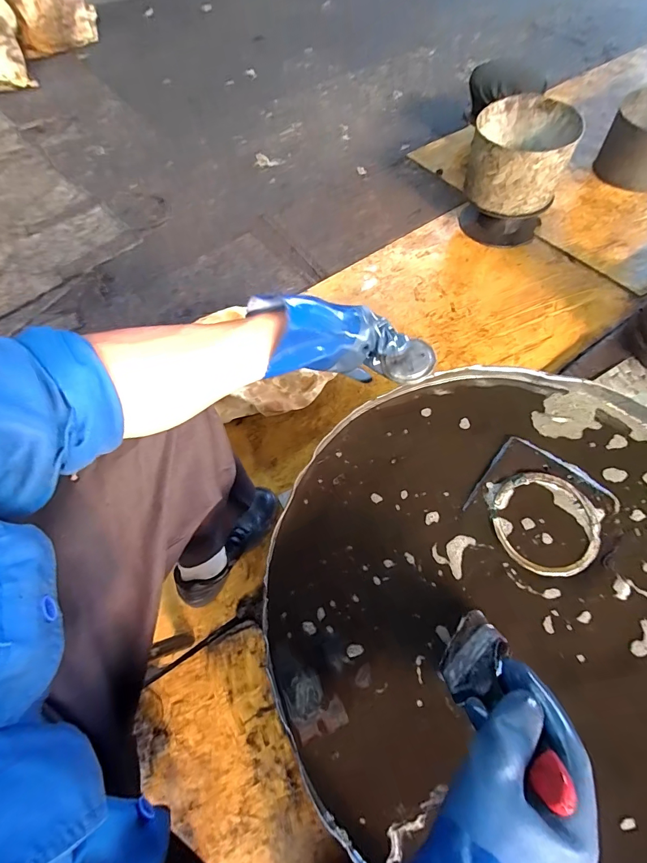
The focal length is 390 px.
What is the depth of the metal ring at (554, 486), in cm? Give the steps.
Opposite edges: (490, 517), (603, 517)
Actual size ≈ 13.4 cm
Apparent size = 603 − 490 = 113 px
Depth = focal length × actual size / apparent size = 390 × 13.4 / 113 = 46.2 cm
